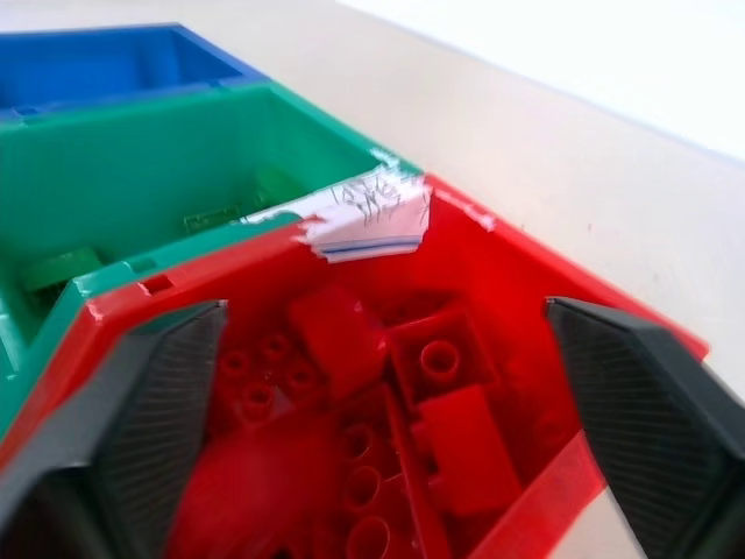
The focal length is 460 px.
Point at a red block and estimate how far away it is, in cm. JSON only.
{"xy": [474, 462], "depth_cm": 14.1}
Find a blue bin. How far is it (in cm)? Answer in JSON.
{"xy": [143, 70], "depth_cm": 32.7}
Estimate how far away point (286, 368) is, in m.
0.167
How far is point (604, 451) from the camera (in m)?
0.078
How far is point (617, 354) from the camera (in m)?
0.074
